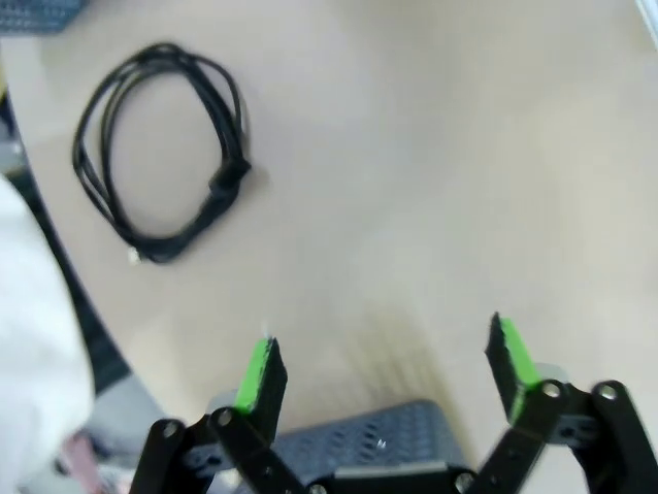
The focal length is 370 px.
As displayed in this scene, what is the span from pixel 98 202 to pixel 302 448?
0.977ft

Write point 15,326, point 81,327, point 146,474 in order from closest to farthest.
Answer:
point 146,474 < point 15,326 < point 81,327

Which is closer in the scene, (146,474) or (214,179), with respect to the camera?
(146,474)

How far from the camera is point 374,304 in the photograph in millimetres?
291

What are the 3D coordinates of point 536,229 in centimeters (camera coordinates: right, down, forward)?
(15.5, -1.4, 24.9)

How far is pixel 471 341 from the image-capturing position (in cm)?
28.5

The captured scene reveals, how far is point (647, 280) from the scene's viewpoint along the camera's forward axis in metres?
0.24

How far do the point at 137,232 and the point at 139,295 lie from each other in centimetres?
6.6

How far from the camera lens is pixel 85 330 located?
356 millimetres

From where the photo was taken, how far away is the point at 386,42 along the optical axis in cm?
23.3

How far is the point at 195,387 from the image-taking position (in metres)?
0.36

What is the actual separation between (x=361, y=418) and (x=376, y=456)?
0.06 meters

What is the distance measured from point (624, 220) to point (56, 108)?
0.54m

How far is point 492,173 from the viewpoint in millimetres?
245

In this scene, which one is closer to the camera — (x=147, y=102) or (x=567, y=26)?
(x=567, y=26)

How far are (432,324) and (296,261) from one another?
0.12 meters

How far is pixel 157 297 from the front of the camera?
1.091 ft

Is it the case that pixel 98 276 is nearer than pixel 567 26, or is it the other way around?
pixel 567 26

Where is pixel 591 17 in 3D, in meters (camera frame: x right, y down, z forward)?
(0.198, -0.175, 0.192)

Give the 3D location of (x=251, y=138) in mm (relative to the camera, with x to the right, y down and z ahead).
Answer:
(-59, -82, 271)

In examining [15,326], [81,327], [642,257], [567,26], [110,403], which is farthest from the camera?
[110,403]

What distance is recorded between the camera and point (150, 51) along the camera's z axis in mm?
254

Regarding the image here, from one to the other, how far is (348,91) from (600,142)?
0.19 meters
